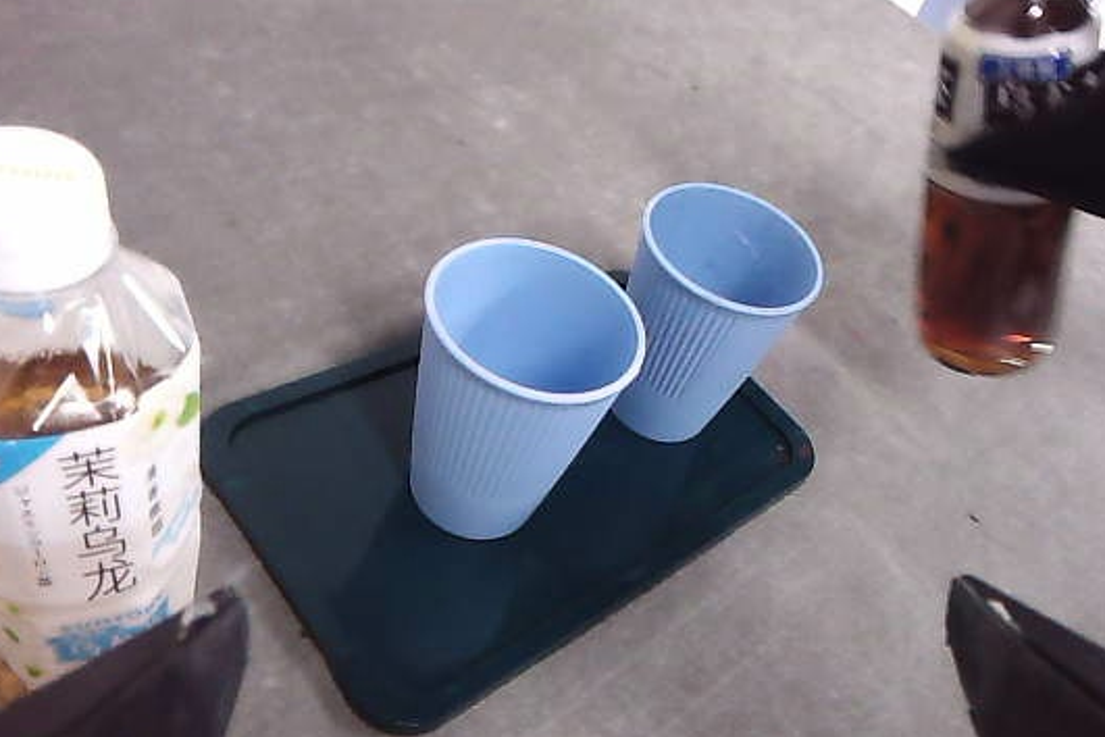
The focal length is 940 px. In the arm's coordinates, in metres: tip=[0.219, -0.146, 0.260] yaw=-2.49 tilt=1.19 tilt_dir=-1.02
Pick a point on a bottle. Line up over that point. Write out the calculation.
Bottle: pixel (59, 396)
Spot straight below the gripper: below the image
Error right in the image ≈ -0.102 m
Error up in the image ≈ 0.071 m
Image right, in the arm's axes = (cos(yaw), sin(yaw)) = (cos(-2.49), sin(-2.49)) = (-0.795, -0.606)
Image up, in the arm's axes = (-sin(yaw), cos(yaw)) = (0.606, -0.795)
Move = error right * image right + error up * image up = -0.102 * (-0.795, -0.606) + 0.071 * (0.606, -0.795) = (0.124, 0.005) m
Goal = tip + move = (0.219, -0.146) + (0.124, 0.005) = (0.343, -0.141) m
Length of the move = sqrt(0.124^2 + 0.005^2) = 0.124 m
Lined up before the move (within 0.02 m)? 0.124 >= 0.02, so no
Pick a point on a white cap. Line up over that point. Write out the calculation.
White cap: pixel (17, 198)
Spot straight below the gripper: below the image
Error right in the image ≈ -0.108 m
Error up in the image ≈ 0.081 m
Image right, in the arm's axes = (cos(yaw), sin(yaw)) = (cos(-2.49), sin(-2.49)) = (-0.795, -0.606)
Image up, in the arm's axes = (-sin(yaw), cos(yaw)) = (0.606, -0.795)
Move = error right * image right + error up * image up = -0.108 * (-0.795, -0.606) + 0.081 * (0.606, -0.795) = (0.135, 0.001) m
Goal = tip + move = (0.219, -0.146) + (0.135, 0.001) = (0.354, -0.145) m
Length of the move = sqrt(0.135^2 + 0.001^2) = 0.135 m
Lined up before the move (within 0.02 m)? 0.135 >= 0.02, so no
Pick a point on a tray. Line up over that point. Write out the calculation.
Tray: pixel (421, 615)
Spot straight below the gripper: below the image
Error right in the image ≈ -0.018 m
Error up in the image ≈ 0.142 m
Image right, in the arm's axes = (cos(yaw), sin(yaw)) = (cos(-2.49), sin(-2.49)) = (-0.795, -0.606)
Image up, in the arm's axes = (-sin(yaw), cos(yaw)) = (0.606, -0.795)
Move = error right * image right + error up * image up = -0.018 * (-0.795, -0.606) + 0.142 * (0.606, -0.795) = (0.100, -0.102) m
Goal = tip + move = (0.219, -0.146) + (0.100, -0.102) = (0.319, -0.248) m
Length of the move = sqrt(0.100^2 + (-0.102)^2) = 0.143 m
Lined up before the move (within 0.02 m)? 0.143 >= 0.02, so no
